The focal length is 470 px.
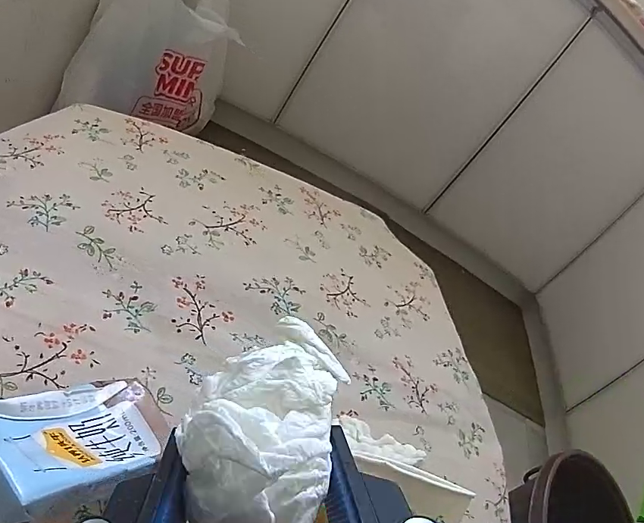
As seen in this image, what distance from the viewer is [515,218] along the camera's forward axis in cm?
106.7

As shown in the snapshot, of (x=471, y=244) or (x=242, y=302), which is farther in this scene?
(x=471, y=244)

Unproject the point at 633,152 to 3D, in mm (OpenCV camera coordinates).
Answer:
(737, -279, 900)

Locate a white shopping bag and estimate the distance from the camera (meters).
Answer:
(153, 30), 0.669 meters

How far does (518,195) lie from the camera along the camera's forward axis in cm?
102.6

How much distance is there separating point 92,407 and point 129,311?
0.106 m

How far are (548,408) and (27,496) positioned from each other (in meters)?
1.093

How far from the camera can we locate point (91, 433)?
186mm

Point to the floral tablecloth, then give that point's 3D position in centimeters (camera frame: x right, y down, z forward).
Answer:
(85, 250), at (-17.2, -1.2, 31.1)

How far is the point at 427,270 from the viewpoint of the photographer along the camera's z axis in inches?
22.01

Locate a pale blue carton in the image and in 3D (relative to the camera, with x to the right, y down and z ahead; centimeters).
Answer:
(46, 455), at (-10.4, 7.2, 14.4)

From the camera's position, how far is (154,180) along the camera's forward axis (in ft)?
1.320

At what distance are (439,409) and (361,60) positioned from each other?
72.5cm

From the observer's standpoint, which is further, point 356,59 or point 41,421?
point 356,59

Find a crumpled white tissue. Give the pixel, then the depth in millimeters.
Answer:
(261, 441), 90 millimeters

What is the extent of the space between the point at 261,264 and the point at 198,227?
63mm

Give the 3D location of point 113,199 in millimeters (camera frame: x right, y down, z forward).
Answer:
(-170, -55, 359)

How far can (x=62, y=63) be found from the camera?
26.71 inches

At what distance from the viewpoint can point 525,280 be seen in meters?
1.177

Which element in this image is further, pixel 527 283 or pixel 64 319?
pixel 527 283

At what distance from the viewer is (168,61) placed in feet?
2.342
